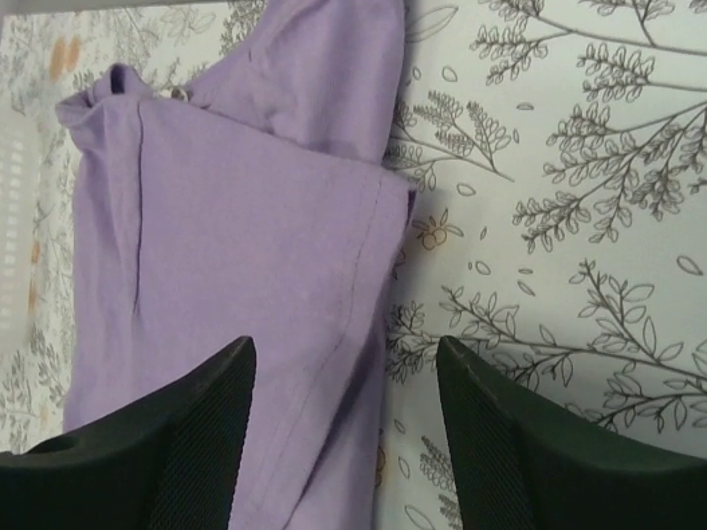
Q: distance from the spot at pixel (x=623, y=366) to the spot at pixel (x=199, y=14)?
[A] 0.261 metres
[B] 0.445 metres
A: A
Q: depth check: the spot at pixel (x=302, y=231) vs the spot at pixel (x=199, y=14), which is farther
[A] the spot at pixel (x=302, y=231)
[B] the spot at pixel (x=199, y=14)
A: B
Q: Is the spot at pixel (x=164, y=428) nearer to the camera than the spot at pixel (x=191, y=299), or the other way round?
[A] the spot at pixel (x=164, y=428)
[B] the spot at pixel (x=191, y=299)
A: A
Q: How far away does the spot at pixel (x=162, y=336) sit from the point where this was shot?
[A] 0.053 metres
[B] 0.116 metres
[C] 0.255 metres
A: C
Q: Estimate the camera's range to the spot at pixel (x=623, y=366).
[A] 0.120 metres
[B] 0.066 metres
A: A
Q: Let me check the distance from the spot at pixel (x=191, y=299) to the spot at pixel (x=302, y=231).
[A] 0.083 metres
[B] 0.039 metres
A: A
